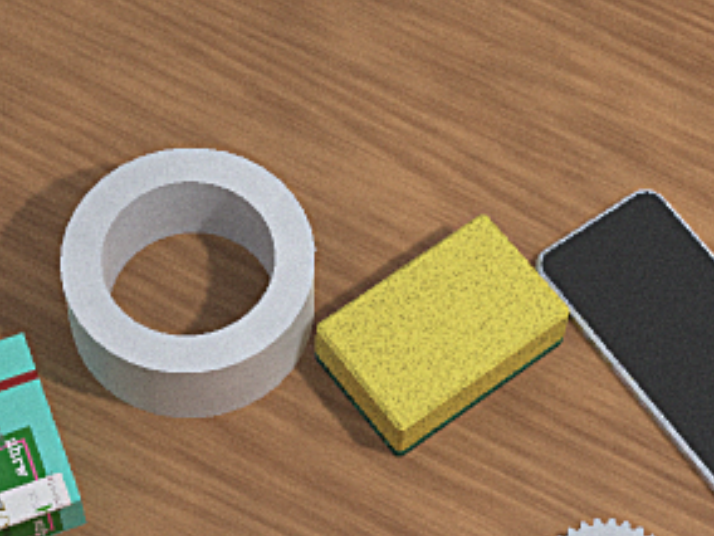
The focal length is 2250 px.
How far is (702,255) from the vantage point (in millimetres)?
1039

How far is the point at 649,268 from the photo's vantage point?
1.035 m

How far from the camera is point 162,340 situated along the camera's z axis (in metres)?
0.969

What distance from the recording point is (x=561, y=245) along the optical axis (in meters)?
1.040

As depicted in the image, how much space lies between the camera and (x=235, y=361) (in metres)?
0.965

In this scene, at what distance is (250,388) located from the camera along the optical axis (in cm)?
99.5

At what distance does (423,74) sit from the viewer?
3.577 feet

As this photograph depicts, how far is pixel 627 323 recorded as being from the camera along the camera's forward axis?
3.353 ft
